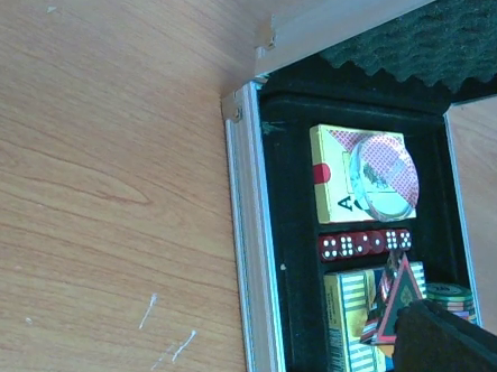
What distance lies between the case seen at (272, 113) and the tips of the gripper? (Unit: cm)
20.2
